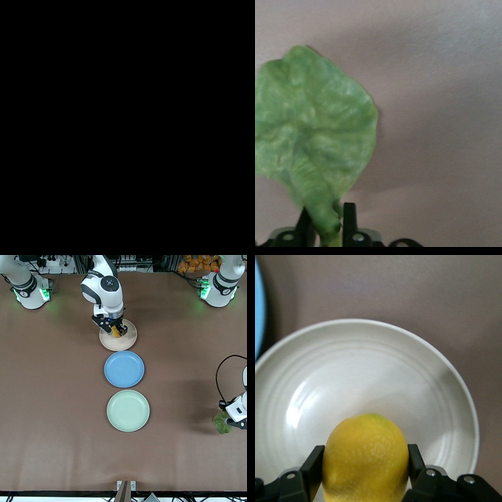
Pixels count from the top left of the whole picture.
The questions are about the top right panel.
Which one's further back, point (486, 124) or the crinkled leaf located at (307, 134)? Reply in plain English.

I think point (486, 124).

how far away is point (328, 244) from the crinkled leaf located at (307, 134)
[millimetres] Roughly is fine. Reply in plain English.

Roughly 64 mm in a straight line.

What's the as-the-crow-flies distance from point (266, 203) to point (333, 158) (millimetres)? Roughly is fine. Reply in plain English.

They're about 80 mm apart.

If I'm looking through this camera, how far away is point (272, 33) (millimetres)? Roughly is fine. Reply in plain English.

Around 170 mm.

